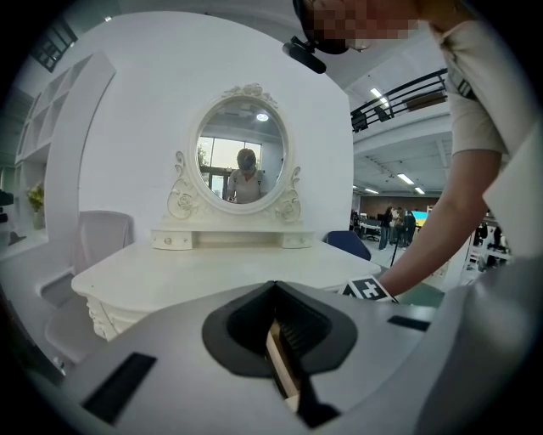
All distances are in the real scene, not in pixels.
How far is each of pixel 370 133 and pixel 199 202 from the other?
3192mm

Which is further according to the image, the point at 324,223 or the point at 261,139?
the point at 324,223

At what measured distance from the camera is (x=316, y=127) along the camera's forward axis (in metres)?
0.64

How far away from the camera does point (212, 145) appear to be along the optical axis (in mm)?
497

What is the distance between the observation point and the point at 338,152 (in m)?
0.72

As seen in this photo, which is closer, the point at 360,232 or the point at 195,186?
the point at 195,186

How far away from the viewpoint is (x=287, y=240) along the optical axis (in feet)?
1.74

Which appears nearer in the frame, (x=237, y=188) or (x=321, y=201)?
(x=237, y=188)

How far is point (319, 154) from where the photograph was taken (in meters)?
0.66

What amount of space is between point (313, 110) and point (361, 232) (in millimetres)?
4427

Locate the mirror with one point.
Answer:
[243,162]

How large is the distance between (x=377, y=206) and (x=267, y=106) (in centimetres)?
582.0

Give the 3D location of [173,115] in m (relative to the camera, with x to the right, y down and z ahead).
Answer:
(-0.446, -0.462, 0.400)

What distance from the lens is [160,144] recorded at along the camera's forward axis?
406 mm

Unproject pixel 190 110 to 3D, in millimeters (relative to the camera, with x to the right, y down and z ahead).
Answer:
(-371, -484, 423)

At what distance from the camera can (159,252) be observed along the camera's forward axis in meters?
0.34

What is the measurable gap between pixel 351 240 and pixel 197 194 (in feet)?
3.00

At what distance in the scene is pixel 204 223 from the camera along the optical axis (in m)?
0.50
